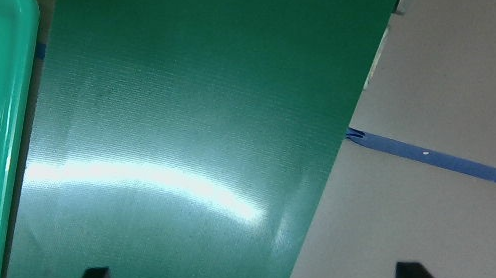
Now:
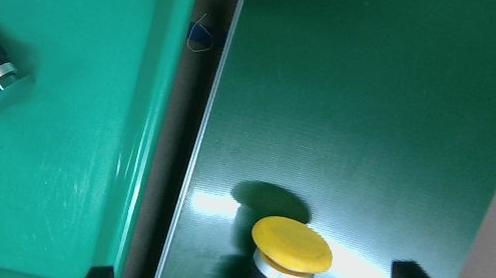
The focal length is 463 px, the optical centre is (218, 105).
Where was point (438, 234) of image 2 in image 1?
[262, 252]
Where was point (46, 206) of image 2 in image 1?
out of view
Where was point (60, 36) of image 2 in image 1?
out of view
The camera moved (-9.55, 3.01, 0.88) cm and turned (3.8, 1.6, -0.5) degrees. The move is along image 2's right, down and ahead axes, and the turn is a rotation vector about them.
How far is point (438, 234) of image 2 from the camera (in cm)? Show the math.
Same point in image 1: (262, 252)
Lens distortion: small
Without the rotation = (262, 252) rotated by (-3.8, -1.6, 0.5) degrees = (248, 287)
Shift in x = 248 - 438 = -190 px
Pixels from centre = 248 - 218 = 30 px
Depth = (focal length * move right - pixels from centre * move ahead) / shift = (463 * (-9.55) - 30 * 0.88) / (-190) = (-4421.65 - 26.4) / (-190) = -4448.05 / (-190) = 23.4 cm
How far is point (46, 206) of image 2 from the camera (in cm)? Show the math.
Same point in image 1: out of view, so can't triangulate
Estimated depth ≈ 29.3 cm
